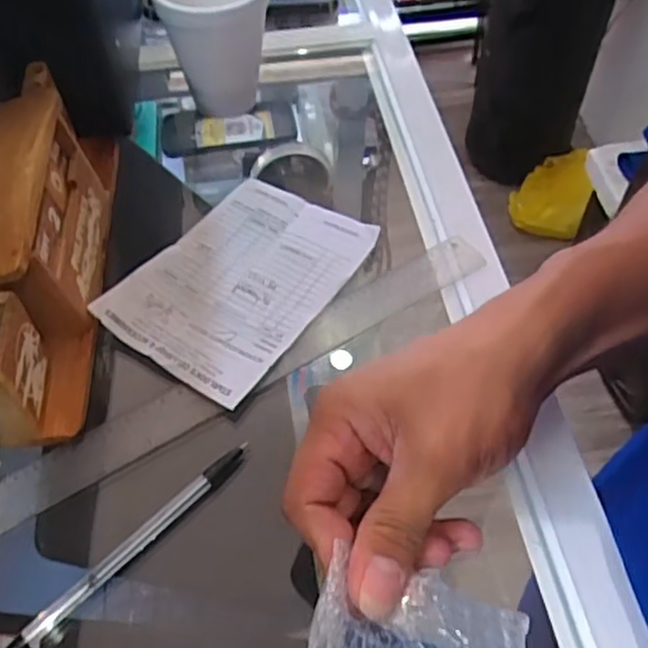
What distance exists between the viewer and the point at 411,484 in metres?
0.258

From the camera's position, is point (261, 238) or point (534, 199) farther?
point (534, 199)

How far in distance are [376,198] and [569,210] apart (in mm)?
1325

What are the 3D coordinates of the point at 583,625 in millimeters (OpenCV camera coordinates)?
(110, 129, 296)

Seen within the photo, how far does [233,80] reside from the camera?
1.533 feet

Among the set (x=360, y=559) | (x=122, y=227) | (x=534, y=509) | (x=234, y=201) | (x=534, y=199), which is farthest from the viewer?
(x=534, y=199)

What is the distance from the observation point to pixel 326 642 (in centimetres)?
23.8

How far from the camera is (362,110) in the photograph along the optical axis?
1.983 ft

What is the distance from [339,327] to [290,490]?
13.2cm

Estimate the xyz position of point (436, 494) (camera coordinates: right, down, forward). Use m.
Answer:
(0.042, 0.064, 0.257)

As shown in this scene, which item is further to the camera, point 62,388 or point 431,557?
point 62,388

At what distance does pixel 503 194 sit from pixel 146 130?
56.02 inches

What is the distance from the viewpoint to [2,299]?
312 mm

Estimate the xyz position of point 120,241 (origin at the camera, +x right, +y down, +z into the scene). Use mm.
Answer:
(-158, -64, 526)

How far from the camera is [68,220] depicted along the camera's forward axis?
374 mm

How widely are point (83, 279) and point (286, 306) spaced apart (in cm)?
11.4

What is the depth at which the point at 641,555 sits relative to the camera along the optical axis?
0.957 ft

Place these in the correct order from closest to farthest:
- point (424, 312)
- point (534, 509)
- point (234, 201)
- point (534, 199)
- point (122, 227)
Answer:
1. point (534, 509)
2. point (424, 312)
3. point (234, 201)
4. point (122, 227)
5. point (534, 199)

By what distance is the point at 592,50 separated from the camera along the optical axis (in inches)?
72.28

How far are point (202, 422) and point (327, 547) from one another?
0.376ft

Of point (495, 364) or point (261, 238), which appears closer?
point (495, 364)

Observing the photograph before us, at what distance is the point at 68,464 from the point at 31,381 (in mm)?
45

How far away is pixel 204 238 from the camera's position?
1.388ft
